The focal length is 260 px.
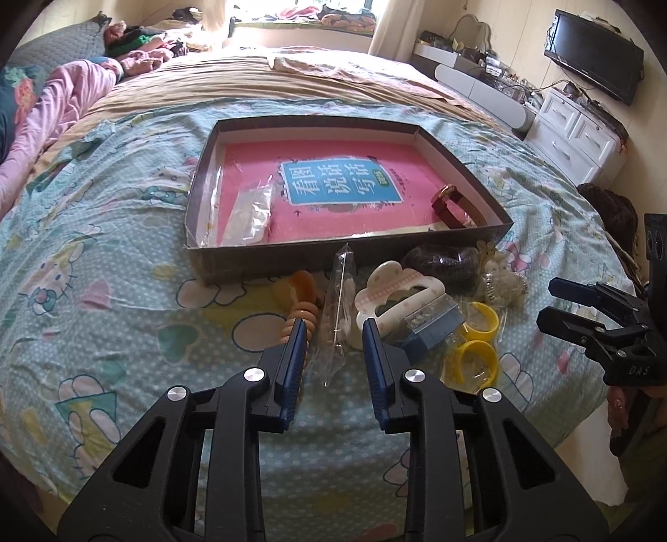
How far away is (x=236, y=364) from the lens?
13.9cm

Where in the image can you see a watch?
[452,204]

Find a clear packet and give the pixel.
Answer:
[250,213]

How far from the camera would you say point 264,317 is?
0.531 ft

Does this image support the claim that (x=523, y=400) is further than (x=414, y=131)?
No

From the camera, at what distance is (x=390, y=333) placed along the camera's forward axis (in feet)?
0.491

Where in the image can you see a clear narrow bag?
[340,313]

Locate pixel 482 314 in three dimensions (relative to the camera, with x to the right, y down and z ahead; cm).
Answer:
(11.8, 3.8, 17.8)

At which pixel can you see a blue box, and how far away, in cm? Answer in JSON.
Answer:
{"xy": [434, 329], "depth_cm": 14.3}

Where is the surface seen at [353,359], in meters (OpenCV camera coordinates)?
(0.013, 0.058, 0.152)

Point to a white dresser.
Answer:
(580, 134)

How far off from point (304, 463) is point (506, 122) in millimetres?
1907

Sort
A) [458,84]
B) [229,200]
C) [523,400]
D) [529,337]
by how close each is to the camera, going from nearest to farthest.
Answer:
1. [523,400]
2. [529,337]
3. [229,200]
4. [458,84]

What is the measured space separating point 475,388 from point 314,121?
1.147 ft

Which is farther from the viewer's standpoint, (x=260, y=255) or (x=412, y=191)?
(x=412, y=191)

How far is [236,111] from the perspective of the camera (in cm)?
39.5

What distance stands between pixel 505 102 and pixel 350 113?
1566mm

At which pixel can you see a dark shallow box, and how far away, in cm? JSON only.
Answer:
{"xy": [267, 259], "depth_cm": 16.5}

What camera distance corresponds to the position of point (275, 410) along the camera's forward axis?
0.066m

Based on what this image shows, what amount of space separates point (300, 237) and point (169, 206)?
0.447ft

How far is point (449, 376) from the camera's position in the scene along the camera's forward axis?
0.482 feet

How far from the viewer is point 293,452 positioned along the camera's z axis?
112 millimetres

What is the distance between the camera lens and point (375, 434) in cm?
12.3
